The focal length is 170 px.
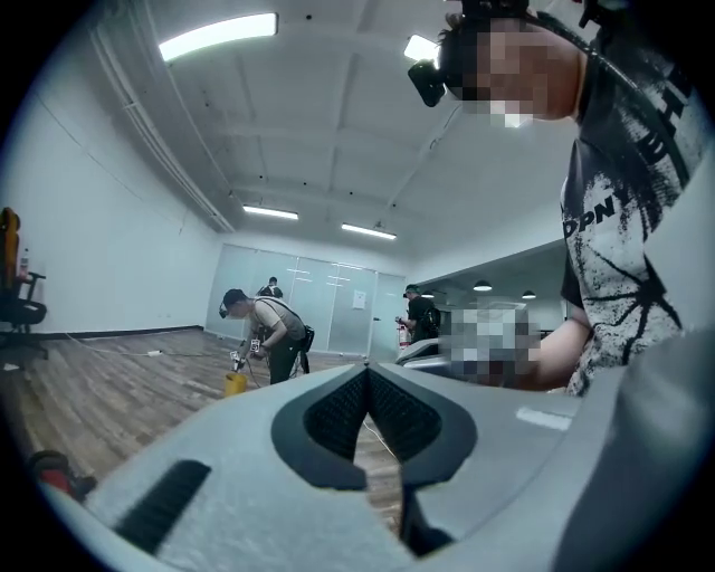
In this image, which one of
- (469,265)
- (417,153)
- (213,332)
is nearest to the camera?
(417,153)

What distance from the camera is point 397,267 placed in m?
4.822

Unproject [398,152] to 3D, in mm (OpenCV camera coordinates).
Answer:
(590, -2167, 2317)

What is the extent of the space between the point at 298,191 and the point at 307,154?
3.329ft

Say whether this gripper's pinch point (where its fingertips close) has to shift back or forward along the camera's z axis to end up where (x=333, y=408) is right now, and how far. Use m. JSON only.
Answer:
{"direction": "back", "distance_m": 0.038}

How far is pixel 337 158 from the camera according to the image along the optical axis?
252.5 centimetres

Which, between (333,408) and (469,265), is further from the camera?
(469,265)

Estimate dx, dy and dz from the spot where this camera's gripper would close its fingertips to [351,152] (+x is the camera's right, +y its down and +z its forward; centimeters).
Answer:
(-18.6, -227.0, 228.9)

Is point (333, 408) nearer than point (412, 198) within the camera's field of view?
Yes

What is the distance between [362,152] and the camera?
239.2cm

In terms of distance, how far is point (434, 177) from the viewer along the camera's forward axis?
2.636 m

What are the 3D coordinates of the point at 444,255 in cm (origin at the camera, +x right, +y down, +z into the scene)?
(190.6, -69.5, 368.5)

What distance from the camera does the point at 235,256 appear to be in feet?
12.371

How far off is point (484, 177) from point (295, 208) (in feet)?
13.580

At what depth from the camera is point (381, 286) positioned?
467.7 cm

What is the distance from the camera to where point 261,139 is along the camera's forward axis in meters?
2.051

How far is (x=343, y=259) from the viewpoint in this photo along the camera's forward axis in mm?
4455

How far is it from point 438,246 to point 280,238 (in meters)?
4.008

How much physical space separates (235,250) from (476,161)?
5570 mm

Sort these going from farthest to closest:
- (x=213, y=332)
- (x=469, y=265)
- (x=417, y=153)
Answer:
(x=213, y=332), (x=469, y=265), (x=417, y=153)

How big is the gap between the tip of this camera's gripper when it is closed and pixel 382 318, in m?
4.617

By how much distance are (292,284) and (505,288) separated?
19.019 ft

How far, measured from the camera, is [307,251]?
13.909 feet

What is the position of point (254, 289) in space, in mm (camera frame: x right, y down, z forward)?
(-2703, 120, 3829)

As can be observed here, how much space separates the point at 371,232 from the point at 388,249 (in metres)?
1.551

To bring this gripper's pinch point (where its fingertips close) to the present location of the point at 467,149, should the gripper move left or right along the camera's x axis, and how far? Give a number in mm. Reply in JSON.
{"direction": "right", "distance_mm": 1613}

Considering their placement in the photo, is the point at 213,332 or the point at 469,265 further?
the point at 213,332
